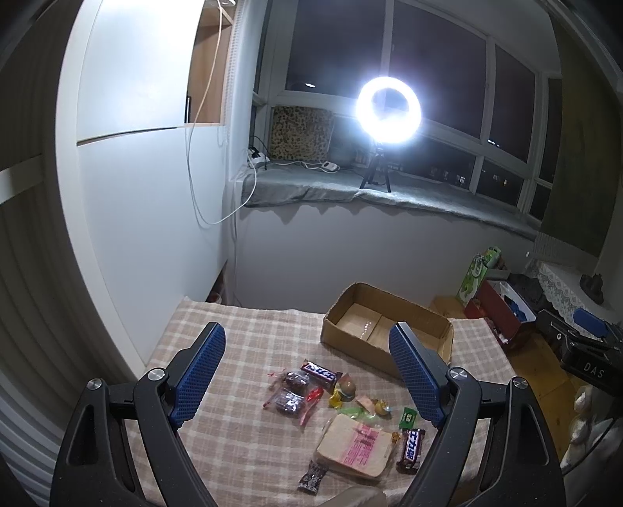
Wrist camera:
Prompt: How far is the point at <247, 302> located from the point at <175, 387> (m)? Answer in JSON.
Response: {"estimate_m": 1.023}

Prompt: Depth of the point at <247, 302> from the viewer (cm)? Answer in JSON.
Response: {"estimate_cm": 104.2}

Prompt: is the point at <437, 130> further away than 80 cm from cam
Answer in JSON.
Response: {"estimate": true}

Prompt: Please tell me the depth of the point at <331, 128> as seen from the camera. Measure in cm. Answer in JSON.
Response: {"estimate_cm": 130.8}

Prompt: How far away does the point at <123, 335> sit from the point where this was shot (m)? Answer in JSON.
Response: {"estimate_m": 0.274}

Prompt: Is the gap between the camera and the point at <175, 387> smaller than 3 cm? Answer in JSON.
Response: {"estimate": false}

